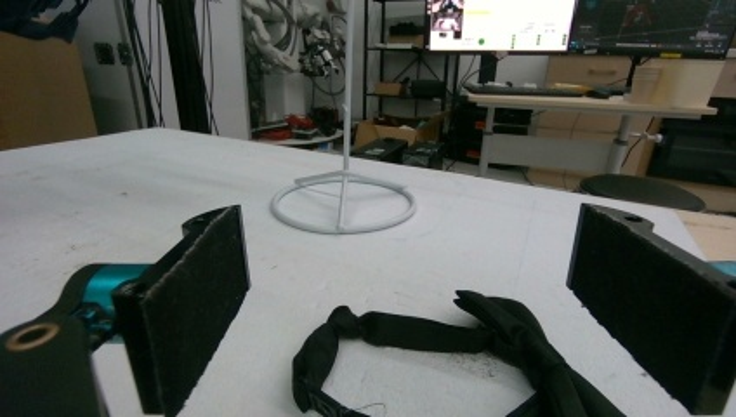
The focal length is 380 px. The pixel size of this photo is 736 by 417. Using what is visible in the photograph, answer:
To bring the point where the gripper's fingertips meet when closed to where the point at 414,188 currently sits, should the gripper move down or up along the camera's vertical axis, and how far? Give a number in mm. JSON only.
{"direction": "up", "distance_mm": 27}

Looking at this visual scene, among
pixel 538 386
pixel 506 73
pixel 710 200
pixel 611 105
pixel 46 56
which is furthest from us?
pixel 506 73

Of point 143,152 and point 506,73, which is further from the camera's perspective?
point 506,73

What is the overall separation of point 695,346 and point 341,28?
11.066 feet

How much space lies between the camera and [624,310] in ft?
0.278

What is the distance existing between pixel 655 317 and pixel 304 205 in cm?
30.6

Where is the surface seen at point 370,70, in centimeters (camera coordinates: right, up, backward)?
(2.6, 122.9, -337.5)

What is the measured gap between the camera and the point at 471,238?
30.0 centimetres

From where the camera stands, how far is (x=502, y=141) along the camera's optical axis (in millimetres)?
1818

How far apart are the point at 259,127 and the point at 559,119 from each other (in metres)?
2.212

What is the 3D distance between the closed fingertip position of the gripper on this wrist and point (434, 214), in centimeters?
23.7

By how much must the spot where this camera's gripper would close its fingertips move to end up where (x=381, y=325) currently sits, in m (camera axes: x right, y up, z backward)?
(-0.002, -0.052, -0.074)

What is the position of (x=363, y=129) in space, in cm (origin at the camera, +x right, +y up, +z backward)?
(-3.0, 57.2, -276.2)

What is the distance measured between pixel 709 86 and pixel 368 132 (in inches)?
74.74

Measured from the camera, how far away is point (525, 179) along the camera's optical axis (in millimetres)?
2523

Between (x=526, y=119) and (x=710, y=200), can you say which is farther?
(x=526, y=119)

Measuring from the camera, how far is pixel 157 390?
60 mm

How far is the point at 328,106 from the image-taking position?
348.2 centimetres

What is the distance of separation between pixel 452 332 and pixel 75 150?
58.9 centimetres

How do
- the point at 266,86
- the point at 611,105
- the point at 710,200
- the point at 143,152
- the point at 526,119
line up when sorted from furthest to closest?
the point at 266,86, the point at 526,119, the point at 710,200, the point at 611,105, the point at 143,152

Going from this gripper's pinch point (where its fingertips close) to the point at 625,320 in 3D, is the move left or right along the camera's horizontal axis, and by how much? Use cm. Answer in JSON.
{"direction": "right", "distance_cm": 4.9}

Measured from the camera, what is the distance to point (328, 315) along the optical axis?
0.685ft

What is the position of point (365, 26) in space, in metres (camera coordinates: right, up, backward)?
(-0.019, 1.471, -3.062)

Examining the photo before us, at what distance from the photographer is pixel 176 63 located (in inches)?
54.89

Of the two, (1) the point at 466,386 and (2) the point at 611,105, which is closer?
(1) the point at 466,386

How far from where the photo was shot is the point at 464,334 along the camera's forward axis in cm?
18.1

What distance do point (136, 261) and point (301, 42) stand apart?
2968 millimetres
